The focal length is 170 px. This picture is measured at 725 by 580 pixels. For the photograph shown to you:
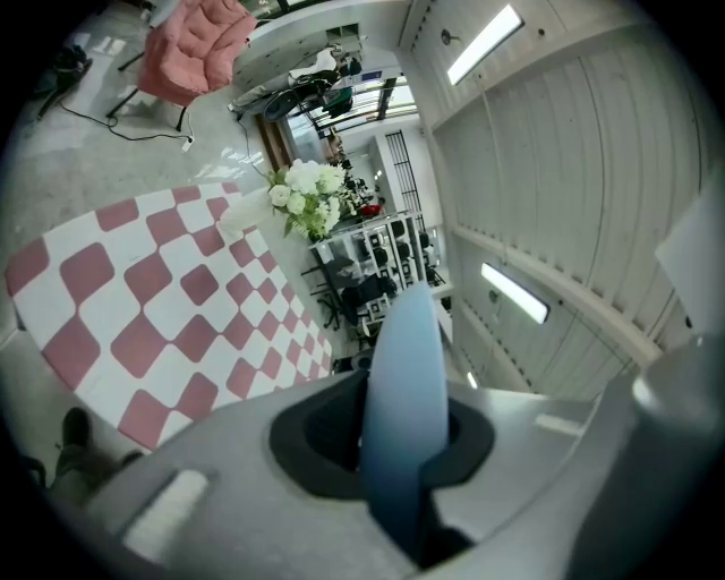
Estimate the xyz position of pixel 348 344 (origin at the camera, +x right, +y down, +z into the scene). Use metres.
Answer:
(-0.441, 1.101, 3.184)

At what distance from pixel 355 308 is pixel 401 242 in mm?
1411

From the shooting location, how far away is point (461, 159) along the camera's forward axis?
7.306ft

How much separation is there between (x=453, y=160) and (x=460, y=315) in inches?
141.89

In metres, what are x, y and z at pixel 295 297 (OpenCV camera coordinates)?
(-0.303, 0.038, 0.647)

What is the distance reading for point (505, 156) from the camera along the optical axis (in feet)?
4.633

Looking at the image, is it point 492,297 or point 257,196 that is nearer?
point 257,196

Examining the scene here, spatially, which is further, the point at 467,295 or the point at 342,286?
the point at 467,295

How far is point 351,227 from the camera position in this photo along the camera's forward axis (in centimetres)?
296.8

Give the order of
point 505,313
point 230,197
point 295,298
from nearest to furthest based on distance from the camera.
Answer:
point 230,197 → point 295,298 → point 505,313

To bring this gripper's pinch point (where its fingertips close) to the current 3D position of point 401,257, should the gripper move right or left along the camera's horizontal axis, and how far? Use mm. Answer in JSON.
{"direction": "right", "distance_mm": 543}

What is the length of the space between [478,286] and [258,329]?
373.8cm

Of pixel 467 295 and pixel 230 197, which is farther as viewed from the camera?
pixel 467 295

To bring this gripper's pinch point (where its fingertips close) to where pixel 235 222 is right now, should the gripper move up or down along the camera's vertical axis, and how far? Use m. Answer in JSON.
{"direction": "up", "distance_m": 0.219}

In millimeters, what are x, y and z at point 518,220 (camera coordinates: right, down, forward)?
(1851, -854, 1679)

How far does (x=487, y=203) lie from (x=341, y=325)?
321.9cm

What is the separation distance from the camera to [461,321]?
167.57 inches

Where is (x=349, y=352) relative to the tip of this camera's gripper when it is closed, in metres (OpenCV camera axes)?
(-0.420, 1.180, 2.997)

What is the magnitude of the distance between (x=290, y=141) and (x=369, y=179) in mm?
3629

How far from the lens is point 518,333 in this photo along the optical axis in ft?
7.300

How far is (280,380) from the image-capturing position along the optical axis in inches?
16.84

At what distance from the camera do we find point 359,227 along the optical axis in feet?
9.065

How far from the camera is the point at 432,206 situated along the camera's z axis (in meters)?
5.698

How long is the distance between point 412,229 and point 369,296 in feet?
4.458

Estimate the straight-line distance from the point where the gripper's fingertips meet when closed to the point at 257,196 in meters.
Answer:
0.430

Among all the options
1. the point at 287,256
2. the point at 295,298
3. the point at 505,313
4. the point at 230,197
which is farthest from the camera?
the point at 505,313

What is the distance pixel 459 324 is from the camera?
14.186 ft
